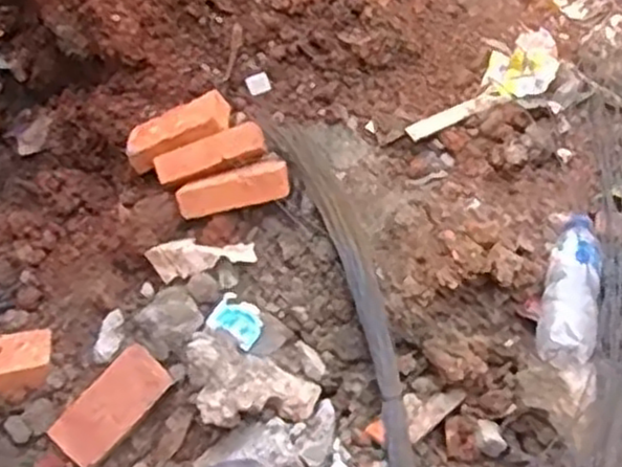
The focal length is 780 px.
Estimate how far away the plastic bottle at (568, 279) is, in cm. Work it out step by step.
Edge pixels: (575, 214), (565, 353)
Real span ~ 17.5 cm
Span in the image = sqrt((575 - 565)**2 + (353 - 214)**2) = 139 px
Distance = focal length * real span / span in the image = 780 * 17.5 / 139 = 98.2 cm
